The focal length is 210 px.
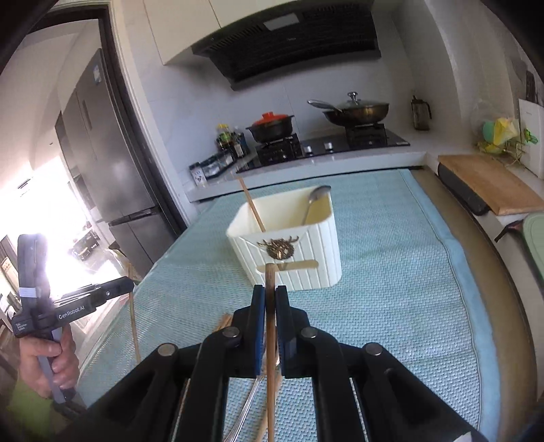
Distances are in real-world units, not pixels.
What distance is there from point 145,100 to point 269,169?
65.8 centimetres

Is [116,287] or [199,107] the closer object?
[116,287]

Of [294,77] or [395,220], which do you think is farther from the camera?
[294,77]

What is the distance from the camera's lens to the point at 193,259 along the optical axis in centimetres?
52.6

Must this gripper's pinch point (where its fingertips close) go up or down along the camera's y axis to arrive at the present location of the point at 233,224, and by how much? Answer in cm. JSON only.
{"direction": "up", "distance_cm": 5.4}

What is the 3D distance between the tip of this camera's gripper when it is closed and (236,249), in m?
0.185

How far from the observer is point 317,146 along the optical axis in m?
0.858

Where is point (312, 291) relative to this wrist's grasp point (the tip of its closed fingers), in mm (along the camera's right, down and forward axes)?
(71, 56, 200)

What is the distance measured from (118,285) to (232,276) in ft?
0.818

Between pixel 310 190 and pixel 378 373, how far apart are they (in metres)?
0.334

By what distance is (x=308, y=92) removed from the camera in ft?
3.218

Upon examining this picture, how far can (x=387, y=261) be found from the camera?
315 mm

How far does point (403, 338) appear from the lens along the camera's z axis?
204 mm

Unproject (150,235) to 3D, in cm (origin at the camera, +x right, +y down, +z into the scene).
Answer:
(-72.8, -0.2, 113.9)

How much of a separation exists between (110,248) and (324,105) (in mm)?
2128

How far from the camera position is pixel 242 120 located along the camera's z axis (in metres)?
1.187

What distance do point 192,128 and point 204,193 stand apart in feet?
1.364

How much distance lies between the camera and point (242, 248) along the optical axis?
0.302m

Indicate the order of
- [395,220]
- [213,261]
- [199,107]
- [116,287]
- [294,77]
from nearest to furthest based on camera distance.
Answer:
[116,287] < [395,220] < [213,261] < [294,77] < [199,107]

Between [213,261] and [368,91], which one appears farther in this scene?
[368,91]

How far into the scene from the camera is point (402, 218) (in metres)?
0.394

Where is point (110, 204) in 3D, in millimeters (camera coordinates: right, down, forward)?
(-1090, -215, 1129)

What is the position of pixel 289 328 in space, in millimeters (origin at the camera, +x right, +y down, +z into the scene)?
(8, 38, 80)

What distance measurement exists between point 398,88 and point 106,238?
3.242m

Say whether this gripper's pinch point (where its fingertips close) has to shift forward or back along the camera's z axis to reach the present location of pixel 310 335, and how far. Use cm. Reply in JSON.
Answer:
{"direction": "back", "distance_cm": 5.6}

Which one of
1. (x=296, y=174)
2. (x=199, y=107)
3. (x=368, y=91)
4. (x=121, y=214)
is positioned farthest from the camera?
(x=121, y=214)

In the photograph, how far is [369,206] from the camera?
1.553 ft
